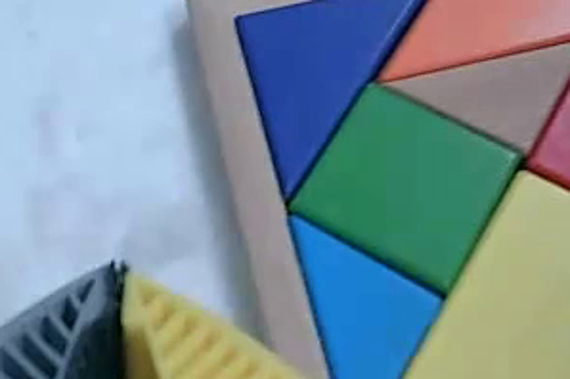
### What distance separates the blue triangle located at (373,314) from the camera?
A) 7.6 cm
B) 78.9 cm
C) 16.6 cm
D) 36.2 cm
C) 16.6 cm

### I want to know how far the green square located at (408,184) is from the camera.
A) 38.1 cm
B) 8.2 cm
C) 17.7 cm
C) 17.7 cm

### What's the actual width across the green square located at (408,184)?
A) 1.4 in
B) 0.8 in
A) 1.4 in

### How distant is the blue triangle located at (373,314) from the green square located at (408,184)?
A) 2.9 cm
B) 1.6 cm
A) 2.9 cm

